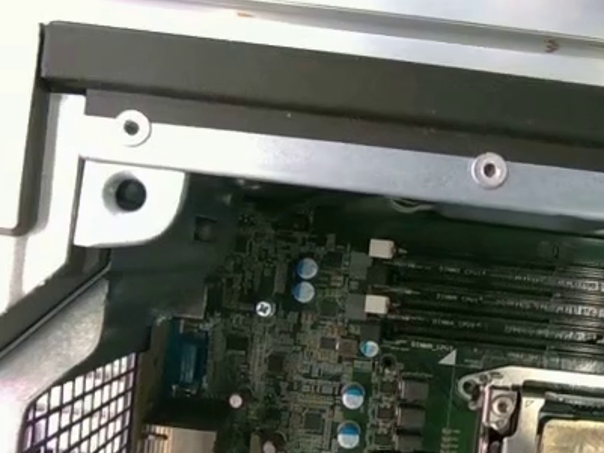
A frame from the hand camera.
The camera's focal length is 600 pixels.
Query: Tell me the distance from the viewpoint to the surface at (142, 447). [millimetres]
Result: 204 millimeters
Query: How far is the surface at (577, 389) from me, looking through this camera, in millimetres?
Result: 219 millimeters
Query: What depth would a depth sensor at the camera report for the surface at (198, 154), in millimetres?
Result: 85 millimeters
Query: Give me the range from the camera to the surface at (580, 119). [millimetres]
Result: 79 millimeters
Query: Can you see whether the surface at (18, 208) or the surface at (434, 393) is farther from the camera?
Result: the surface at (434, 393)
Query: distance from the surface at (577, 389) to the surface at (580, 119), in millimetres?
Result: 173 millimeters
